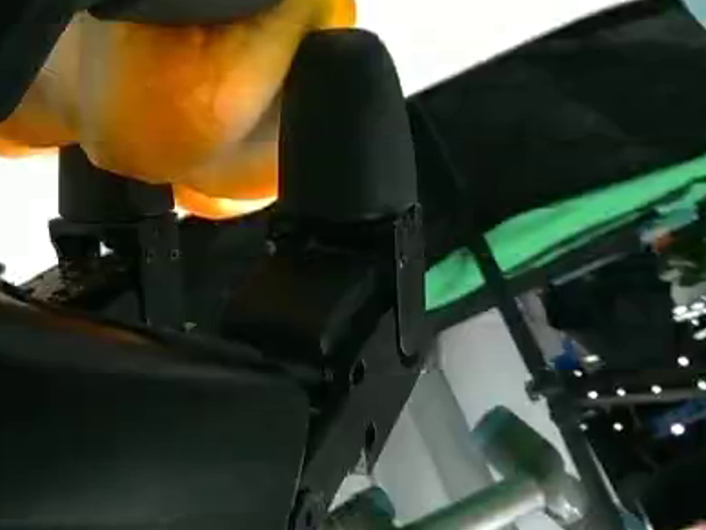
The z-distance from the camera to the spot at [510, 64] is 94.4 centimetres.
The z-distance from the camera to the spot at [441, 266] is 90.0 centimetres.
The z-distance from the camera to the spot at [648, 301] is 362.7 centimetres.
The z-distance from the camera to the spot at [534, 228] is 94.6 centimetres.
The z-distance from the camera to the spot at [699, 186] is 119.1 centimetres.
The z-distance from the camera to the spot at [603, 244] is 137.3 centimetres.
